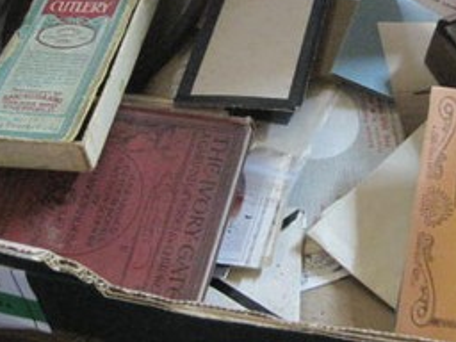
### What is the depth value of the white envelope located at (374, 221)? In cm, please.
87.7 cm.

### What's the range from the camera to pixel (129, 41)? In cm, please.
It's roughly 90.7 cm from the lens.

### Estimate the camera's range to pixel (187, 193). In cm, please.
The camera is 86.9 cm from pixel (187, 193).

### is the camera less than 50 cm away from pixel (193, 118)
no

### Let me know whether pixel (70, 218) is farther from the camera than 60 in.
no

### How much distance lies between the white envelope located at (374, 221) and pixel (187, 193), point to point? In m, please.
That's roughly 0.114 m.

